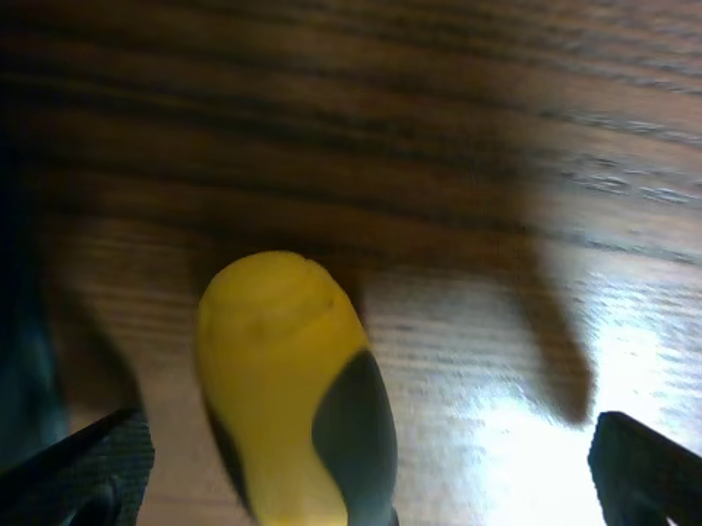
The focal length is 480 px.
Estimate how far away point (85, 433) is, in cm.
7.8
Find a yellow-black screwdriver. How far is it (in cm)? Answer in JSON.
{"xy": [297, 406], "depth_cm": 6.6}
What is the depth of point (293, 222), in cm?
8.7
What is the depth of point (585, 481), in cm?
11.0
